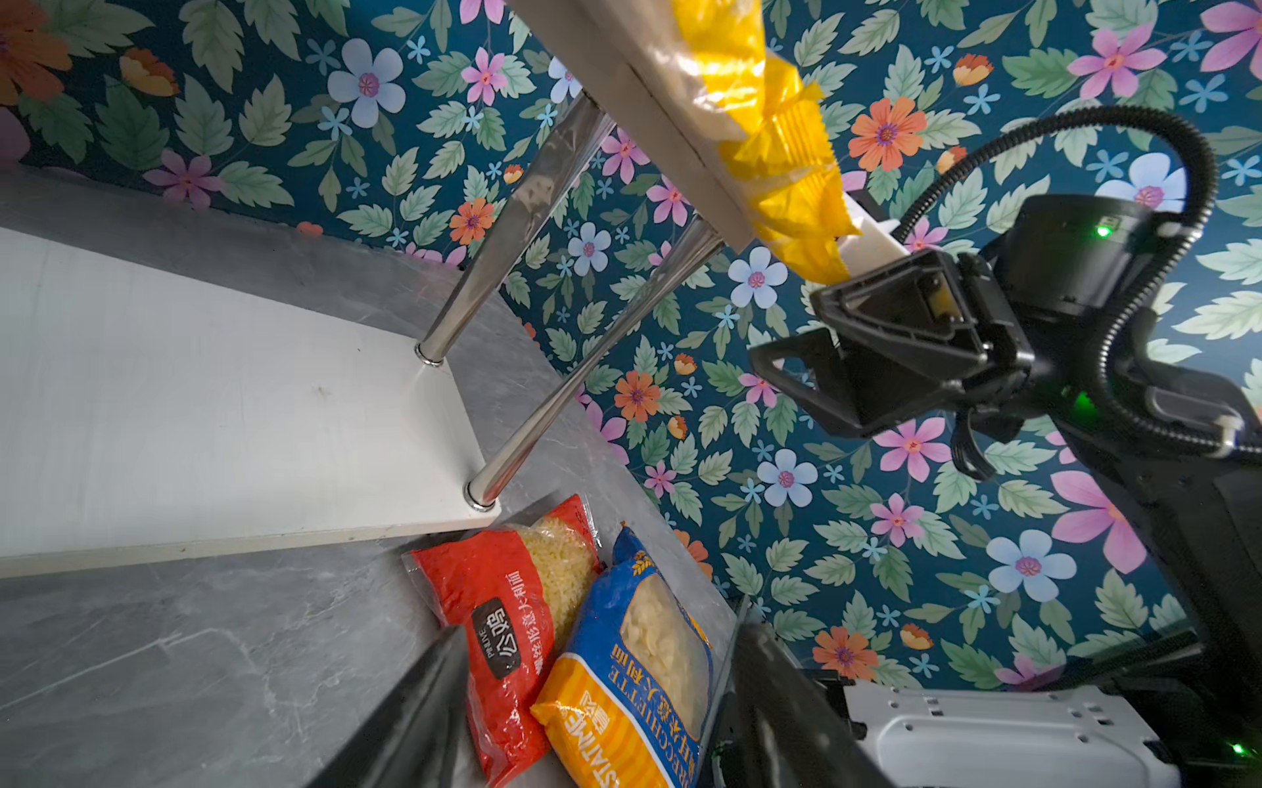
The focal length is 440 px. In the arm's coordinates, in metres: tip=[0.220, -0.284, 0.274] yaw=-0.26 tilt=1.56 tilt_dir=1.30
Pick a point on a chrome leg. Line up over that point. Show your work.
Chrome leg: at (699, 244)
Going straight down, the gripper lands: below the image
Offset right in the image ≈ 0.015 m
Offset up in the image ≈ 0.214 m
Image right, in the arm's axes = (cos(yaw), sin(yaw)) = (cos(-0.26), sin(-0.26)) = (0.966, -0.257)
Image up, in the arm's axes = (-sin(yaw), cos(yaw)) = (0.257, 0.966)
Move = offset right × image right + offset up × image up = 0.015 × (0.966, -0.257) + 0.214 × (0.257, 0.966) = (0.069, 0.203) m
New position = tip + move = (0.220, -0.284) + (0.069, 0.203) = (0.289, -0.081) m
Length of the move = √(0.069² + 0.203²) = 0.214 m
Lined up before the move (within 0.02 m)? 0.214 ≥ 0.02, so no
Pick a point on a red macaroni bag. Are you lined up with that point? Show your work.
Red macaroni bag: at (506, 584)
Going straight down, the gripper lands: below the image
Offset right in the image ≈ 0.069 m
Offset up in the image ≈ 0.191 m
Image right, in the arm's axes = (cos(yaw), sin(yaw)) = (cos(-0.26), sin(-0.26)) = (0.966, -0.257)
Image up, in the arm's axes = (-sin(yaw), cos(yaw)) = (0.257, 0.966)
Move = offset right × image right + offset up × image up = 0.069 × (0.966, -0.257) + 0.191 × (0.257, 0.966) = (0.116, 0.167) m
New position = tip + move = (0.220, -0.284) + (0.116, 0.167) = (0.336, -0.117) m
Length of the move = √(0.116² + 0.167²) = 0.203 m
Lined up (within 0.02 m)? 0.203 ≥ 0.02, so no
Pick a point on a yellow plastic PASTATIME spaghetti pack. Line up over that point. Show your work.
Yellow plastic PASTATIME spaghetti pack: at (620, 707)
Going straight down, the gripper lands: below the image
Offset right in the image ≈ 0.181 m
Offset up in the image ≈ 0.137 m
Image right, in the arm's axes = (cos(yaw), sin(yaw)) = (cos(-0.26), sin(-0.26)) = (0.966, -0.257)
Image up, in the arm's axes = (-sin(yaw), cos(yaw)) = (0.257, 0.966)
Move = offset right × image right + offset up × image up = 0.181 × (0.966, -0.257) + 0.137 × (0.257, 0.966) = (0.210, 0.086) m
New position = tip + move = (0.220, -0.284) + (0.210, 0.086) = (0.430, -0.198) m
Length of the move = √(0.210² + 0.086²) = 0.227 m
Lined up before the move (within 0.02 m)? 0.227 ≥ 0.02, so no
